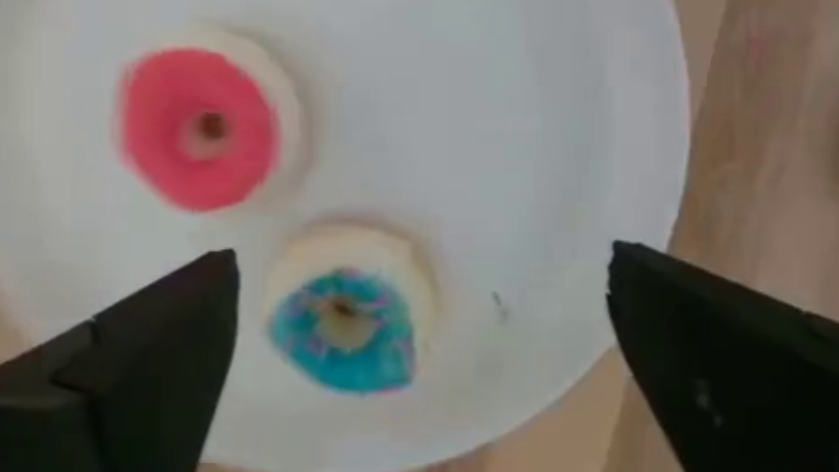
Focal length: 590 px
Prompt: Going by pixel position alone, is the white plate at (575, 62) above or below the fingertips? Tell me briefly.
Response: In the picture, the white plate at (575, 62) is above the fingertips.

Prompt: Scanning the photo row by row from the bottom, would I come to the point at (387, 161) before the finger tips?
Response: No.

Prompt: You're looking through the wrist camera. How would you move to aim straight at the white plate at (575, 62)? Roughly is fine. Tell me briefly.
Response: Go 5 centimetres right and 3 centimetres up.

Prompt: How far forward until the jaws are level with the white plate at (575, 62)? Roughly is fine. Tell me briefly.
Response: 6 centimetres.

